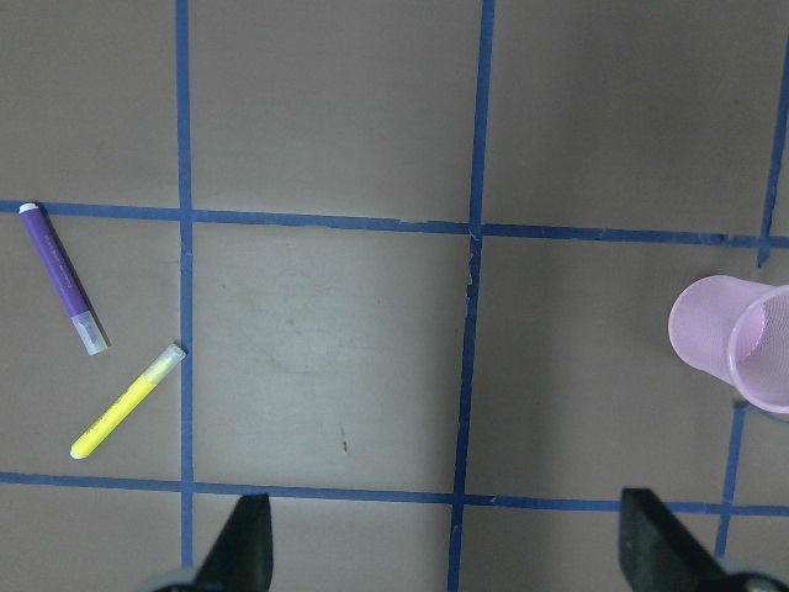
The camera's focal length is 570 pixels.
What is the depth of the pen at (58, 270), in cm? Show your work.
Real size ≈ 13.3 cm
Endpoints: (27, 204), (98, 352)
Apparent size = sqrt((98 - 27)^2 + (352 - 204)^2) = 164 px
Distance = focal length * real size / apparent size = 570 * 13.3 / 164 = 46.2 cm
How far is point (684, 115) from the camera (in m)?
0.462
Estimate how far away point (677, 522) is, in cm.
12.6
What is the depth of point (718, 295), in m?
0.435
